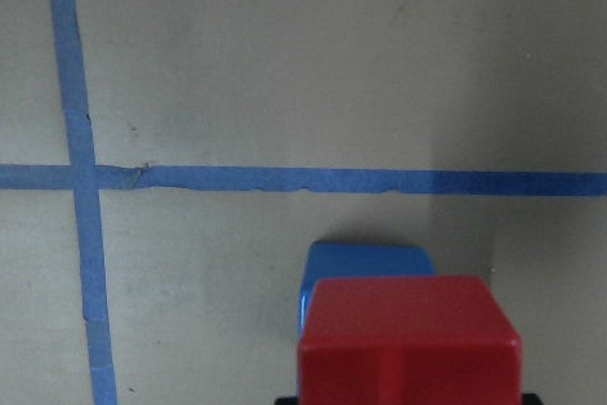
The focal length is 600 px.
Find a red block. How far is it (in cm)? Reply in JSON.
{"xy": [411, 360], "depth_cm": 13.1}
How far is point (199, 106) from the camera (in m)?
0.23
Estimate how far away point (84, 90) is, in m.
0.23
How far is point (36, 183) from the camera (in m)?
0.24
